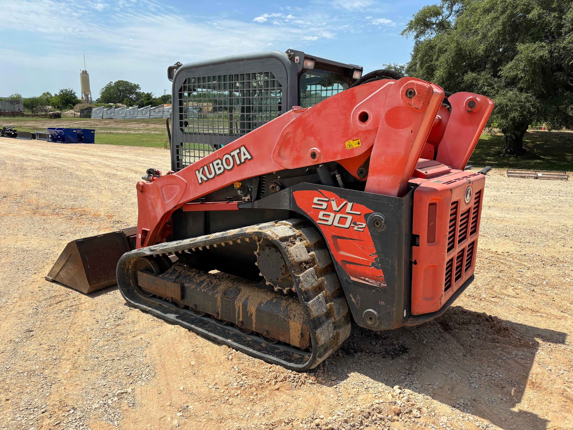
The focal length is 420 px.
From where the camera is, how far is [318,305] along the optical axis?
3.17 meters

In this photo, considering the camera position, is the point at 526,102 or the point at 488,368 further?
the point at 526,102

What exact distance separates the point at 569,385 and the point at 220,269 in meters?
3.48

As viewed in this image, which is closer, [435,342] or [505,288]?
[435,342]

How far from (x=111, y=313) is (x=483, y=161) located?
17.5 metres

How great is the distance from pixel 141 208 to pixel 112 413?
244cm

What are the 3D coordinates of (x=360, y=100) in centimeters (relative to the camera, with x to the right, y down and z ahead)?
(54, -84, 306)

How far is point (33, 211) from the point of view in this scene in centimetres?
924

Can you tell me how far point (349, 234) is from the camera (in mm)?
3162

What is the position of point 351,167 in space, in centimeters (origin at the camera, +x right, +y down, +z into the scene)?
(52, -37, 329)

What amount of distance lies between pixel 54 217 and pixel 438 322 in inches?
315

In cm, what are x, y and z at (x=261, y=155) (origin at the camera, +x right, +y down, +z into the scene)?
(-22, -51, 362)

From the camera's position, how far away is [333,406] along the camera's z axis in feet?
9.87

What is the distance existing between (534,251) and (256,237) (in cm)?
514

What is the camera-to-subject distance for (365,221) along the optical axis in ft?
10.0

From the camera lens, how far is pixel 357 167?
3.26 meters

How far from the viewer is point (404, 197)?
9.58 feet

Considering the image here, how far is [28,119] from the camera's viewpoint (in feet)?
161

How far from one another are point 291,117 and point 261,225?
0.93 m

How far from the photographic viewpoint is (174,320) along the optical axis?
4.28m

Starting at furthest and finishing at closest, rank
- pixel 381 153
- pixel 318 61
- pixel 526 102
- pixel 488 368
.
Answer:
pixel 526 102 > pixel 318 61 > pixel 488 368 > pixel 381 153

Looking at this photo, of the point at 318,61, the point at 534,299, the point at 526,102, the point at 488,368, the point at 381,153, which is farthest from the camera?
the point at 526,102
